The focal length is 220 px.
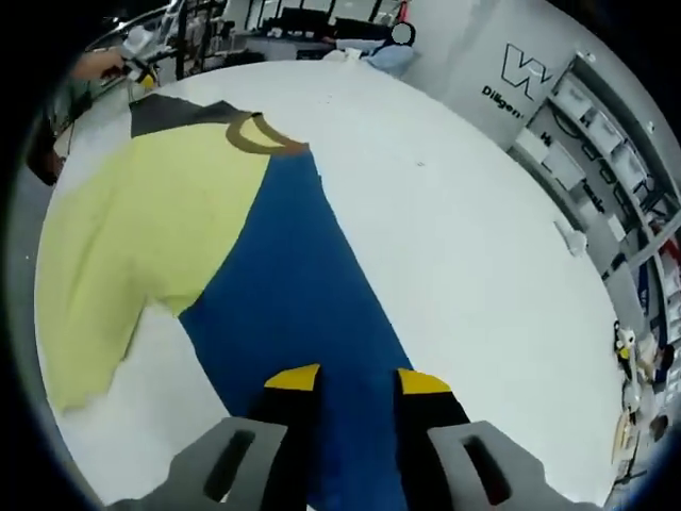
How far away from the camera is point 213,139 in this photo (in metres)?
0.21

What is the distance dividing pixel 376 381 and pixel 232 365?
90 mm

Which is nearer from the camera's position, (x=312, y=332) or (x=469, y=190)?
(x=312, y=332)

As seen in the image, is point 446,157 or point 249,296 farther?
point 446,157

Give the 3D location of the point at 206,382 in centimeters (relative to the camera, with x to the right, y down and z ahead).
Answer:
(-9.4, 7.5, 10.8)

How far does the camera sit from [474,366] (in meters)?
0.16

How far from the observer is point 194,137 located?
0.20 m

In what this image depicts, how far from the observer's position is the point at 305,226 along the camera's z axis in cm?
18.1

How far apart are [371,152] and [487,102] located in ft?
7.78

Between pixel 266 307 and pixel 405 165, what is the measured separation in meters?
0.26

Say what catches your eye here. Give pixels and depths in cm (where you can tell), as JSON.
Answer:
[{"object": "shirt", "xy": [149, 229]}, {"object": "blue sleeve", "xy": [293, 298], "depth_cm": 14.8}, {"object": "white tabletop", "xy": [468, 256], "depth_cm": 22.9}]

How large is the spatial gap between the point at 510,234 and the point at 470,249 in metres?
0.13

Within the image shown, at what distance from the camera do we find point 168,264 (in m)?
0.13

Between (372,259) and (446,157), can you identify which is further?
(446,157)

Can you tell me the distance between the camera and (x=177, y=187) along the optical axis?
0.537 ft

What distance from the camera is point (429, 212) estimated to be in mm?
246

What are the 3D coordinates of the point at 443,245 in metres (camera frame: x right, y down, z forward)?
(0.095, -0.022, 0.224)

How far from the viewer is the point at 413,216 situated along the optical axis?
23.3 cm
